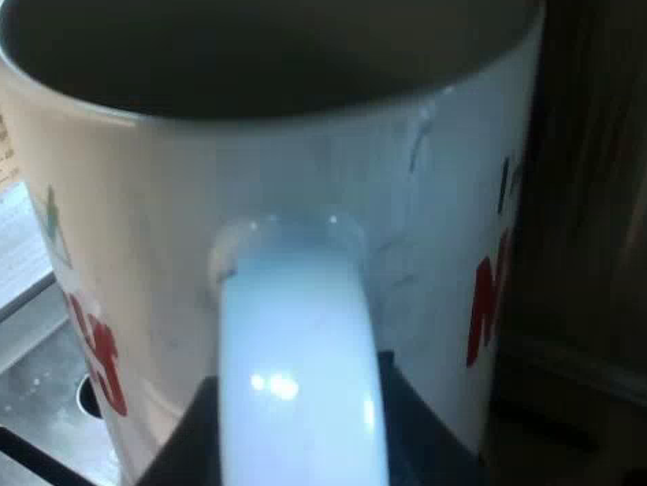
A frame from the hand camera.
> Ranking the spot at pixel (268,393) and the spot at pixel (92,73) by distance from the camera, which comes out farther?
spot at pixel (92,73)
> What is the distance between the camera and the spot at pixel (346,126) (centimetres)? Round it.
10
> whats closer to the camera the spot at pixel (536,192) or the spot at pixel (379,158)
spot at pixel (379,158)
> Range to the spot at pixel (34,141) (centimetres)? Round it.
11
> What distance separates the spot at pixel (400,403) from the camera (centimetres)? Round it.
9
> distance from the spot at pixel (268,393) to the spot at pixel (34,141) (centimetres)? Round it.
5
